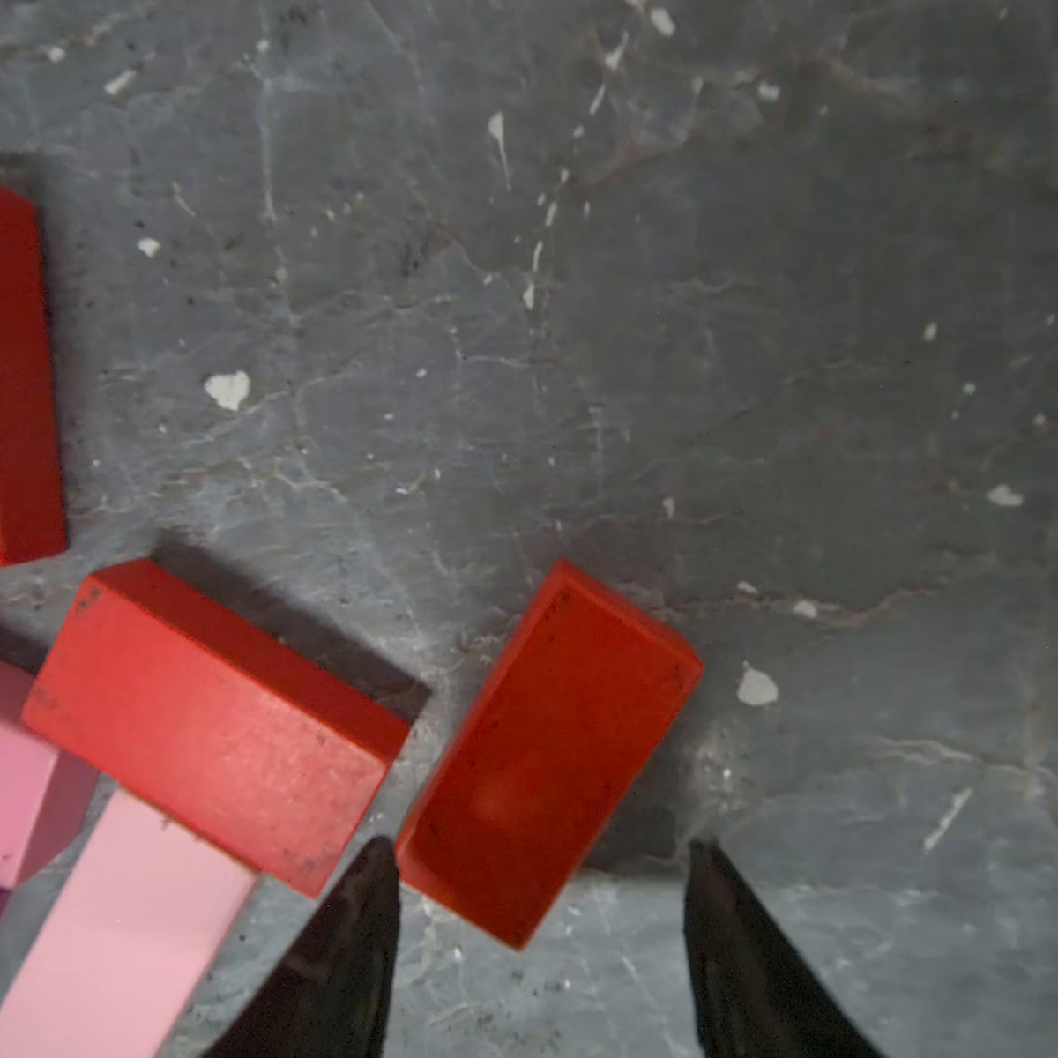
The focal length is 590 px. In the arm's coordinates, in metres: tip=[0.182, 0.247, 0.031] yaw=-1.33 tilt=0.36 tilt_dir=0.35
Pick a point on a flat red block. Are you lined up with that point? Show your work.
Flat red block: at (551, 750)
Spot straight below the gripper: (555, 833)
Offset right in the picture ≈ -0.001 m
Offset up in the picture ≈ 0.015 m
Picture right, in the arm's axes = (cos(yaw), sin(yaw)) = (cos(-1.33), sin(-1.33)) = (0.238, -0.971)
Picture up, in the arm's axes = (-sin(yaw), cos(yaw)) = (0.971, 0.238)
Move = offset right × picture right + offset up × picture up = -0.001 × (0.238, -0.971) + 0.015 × (0.971, 0.238) = (0.014, 0.005) m
Goal = tip + move = (0.182, 0.247) + (0.014, 0.005) = (0.196, 0.252) m
Distance to move = √(0.014² + 0.005²) = 0.015 m
Lined up (within 0.02 m)? 0.015 < 0.02, so yes
